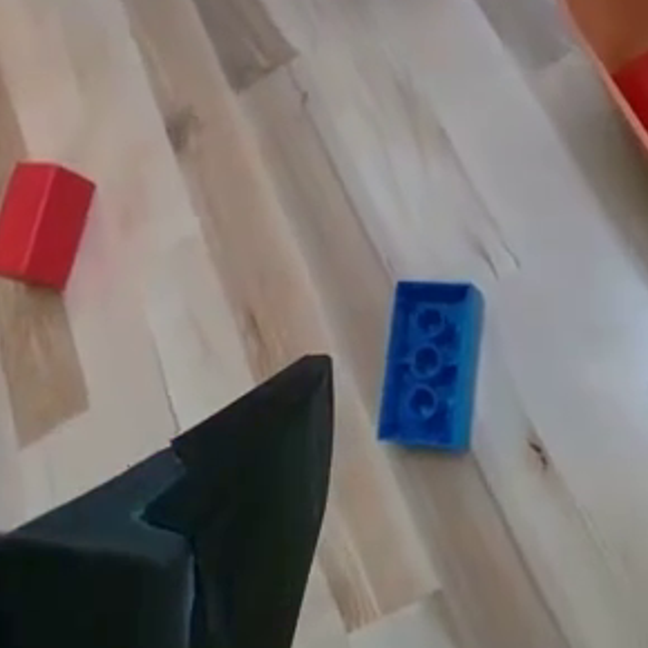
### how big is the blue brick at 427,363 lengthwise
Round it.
~7 centimeters

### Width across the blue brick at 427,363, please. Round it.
~4 centimeters

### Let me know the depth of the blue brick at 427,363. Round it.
~29 centimeters

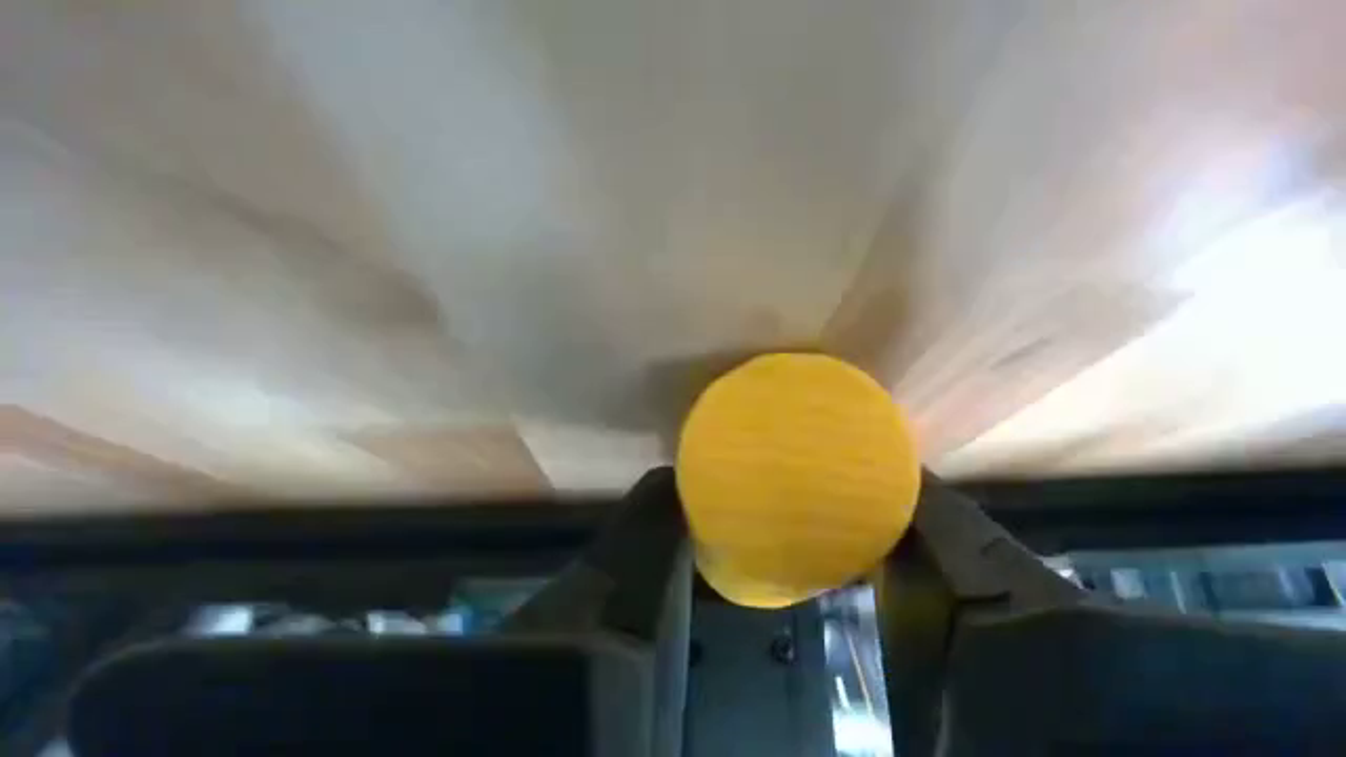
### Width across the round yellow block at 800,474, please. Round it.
~3 centimeters

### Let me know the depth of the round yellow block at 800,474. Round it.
~8 centimeters

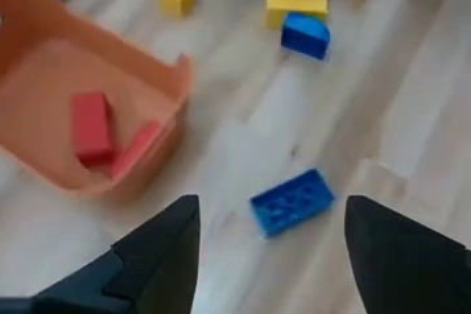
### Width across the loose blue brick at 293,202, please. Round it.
~4 centimeters

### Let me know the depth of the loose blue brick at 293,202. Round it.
~36 centimeters

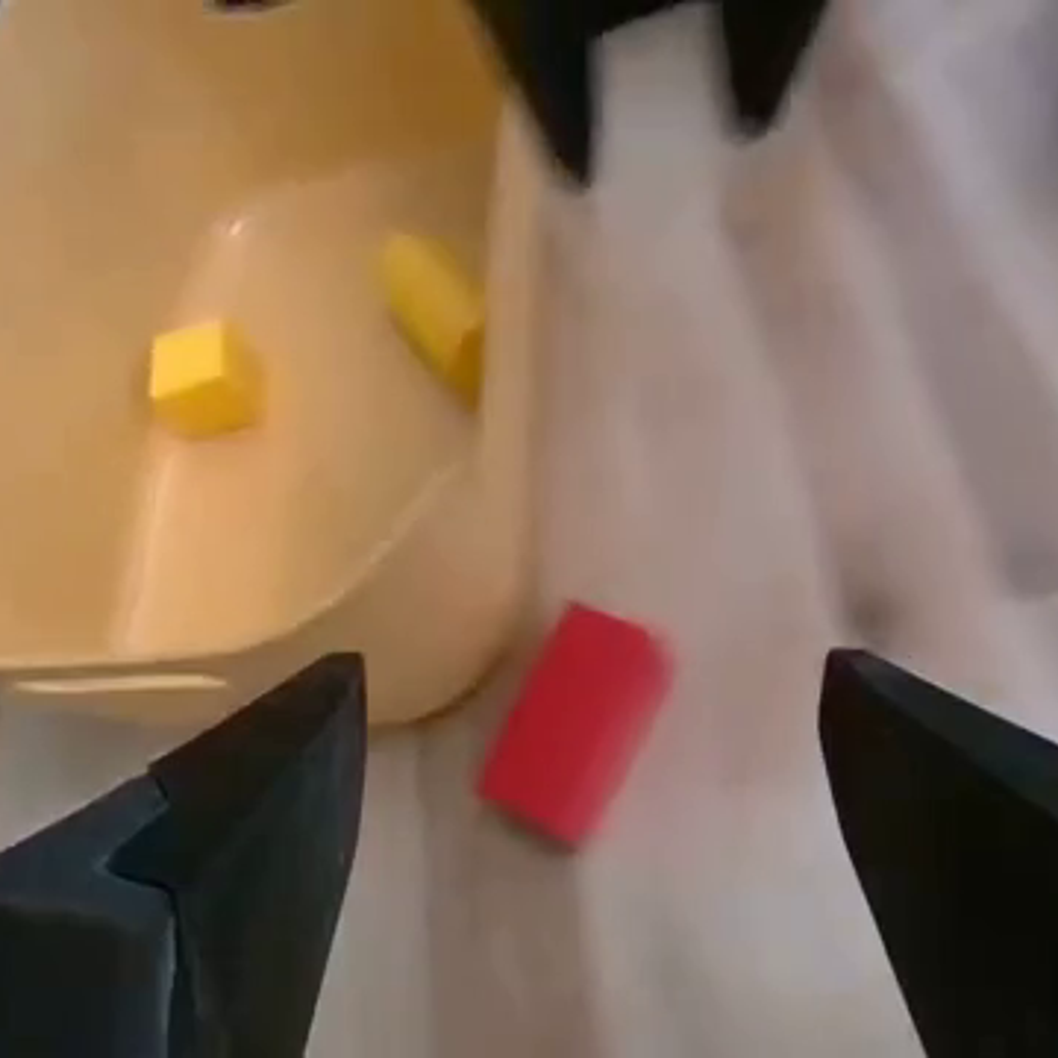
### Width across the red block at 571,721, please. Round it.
~4 centimeters

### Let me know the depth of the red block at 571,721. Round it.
~26 centimeters

